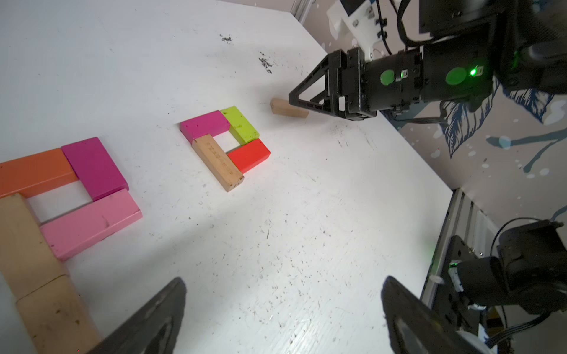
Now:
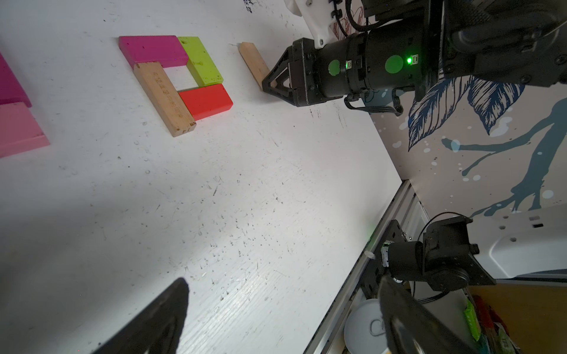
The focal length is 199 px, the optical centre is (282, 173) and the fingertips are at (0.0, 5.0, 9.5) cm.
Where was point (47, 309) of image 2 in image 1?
out of view
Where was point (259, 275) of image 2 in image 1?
[322, 314]
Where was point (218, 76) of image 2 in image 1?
[255, 132]
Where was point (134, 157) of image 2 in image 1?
[200, 215]
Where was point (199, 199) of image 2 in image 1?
[256, 243]
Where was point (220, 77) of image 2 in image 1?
[256, 133]
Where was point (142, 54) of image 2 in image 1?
[197, 131]
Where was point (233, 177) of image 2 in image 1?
[281, 218]
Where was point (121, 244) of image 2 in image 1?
[199, 295]
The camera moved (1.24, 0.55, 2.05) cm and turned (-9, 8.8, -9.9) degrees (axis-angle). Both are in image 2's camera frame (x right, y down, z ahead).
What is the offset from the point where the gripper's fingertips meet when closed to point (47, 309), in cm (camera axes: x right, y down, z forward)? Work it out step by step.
In image 1: out of view, so can't triangulate
Depth ≈ 13.3 cm
Right of the camera ≈ -15.8 cm
Down from the camera ≈ 8.5 cm
From the fingertips = (right, down, depth) - fingertips = (-15.8, 8.5, 13.3) - (0.0, 5.0, 9.5) = (-15.8, 3.5, 3.8) cm
Would closing now pinch that exact spot? no
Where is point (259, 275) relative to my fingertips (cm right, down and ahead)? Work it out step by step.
In image 1: (322, 314)
Lens distortion: small, but non-square pixels can throw off triangulation
Depth ≈ 23.0 cm
Right of the camera ≈ -2.6 cm
Down from the camera ≈ 11.1 cm
From the fingertips = (right, down, depth) - fingertips = (-2.6, 11.1, 23.0) - (0.0, 5.0, 9.5) = (-2.6, 6.1, 13.5) cm
Would closing now pinch that exact spot? no
